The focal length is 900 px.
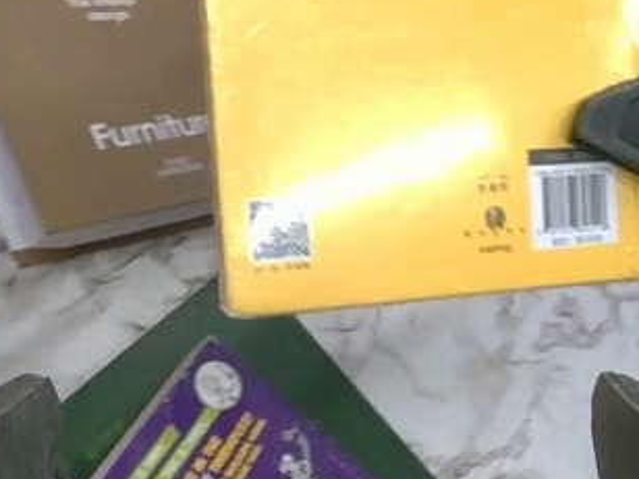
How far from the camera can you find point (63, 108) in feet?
1.407

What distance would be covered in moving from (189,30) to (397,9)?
0.787 feet

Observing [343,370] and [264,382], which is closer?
[264,382]

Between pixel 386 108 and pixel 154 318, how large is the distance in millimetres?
220

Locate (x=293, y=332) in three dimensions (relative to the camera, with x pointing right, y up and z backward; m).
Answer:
(-0.013, -0.050, -0.476)

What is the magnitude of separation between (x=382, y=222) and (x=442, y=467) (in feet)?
0.904

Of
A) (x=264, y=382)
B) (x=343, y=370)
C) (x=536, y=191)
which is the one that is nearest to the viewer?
(x=536, y=191)

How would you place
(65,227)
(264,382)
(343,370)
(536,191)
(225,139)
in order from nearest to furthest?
(225,139)
(536,191)
(65,227)
(264,382)
(343,370)

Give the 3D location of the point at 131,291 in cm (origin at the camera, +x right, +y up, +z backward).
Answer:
(-9.3, -2.6, -45.3)

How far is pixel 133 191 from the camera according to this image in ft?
1.407

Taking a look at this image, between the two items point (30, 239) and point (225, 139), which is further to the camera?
point (30, 239)

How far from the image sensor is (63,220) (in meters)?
0.403

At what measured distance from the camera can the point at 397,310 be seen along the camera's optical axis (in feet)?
1.778

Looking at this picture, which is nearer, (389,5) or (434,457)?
(389,5)

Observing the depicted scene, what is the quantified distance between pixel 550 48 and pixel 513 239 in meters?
0.063

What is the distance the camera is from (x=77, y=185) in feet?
1.362

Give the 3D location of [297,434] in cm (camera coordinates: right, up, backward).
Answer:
(-1.0, -9.3, -42.5)

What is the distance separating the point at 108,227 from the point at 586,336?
360 mm

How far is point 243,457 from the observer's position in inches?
15.84

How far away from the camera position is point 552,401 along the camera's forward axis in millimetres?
582

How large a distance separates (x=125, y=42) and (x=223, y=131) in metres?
0.224

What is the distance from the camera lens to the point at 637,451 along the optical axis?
0.122 meters

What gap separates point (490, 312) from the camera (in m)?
0.586
